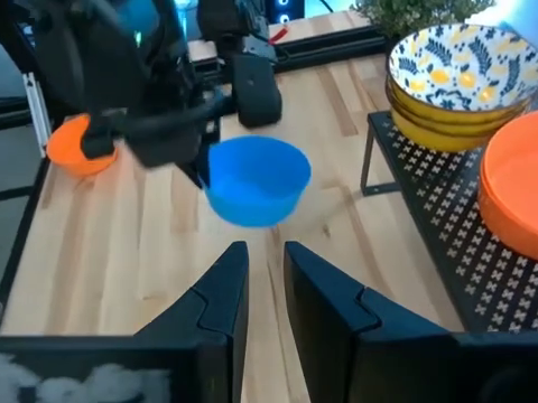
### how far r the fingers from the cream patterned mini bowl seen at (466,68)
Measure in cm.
35.3 centimeters.

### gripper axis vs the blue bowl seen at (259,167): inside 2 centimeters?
No.

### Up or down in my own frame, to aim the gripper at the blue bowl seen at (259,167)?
Down.

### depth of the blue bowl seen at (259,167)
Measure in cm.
42.4 centimeters.

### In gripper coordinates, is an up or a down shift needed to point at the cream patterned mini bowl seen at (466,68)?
Up.

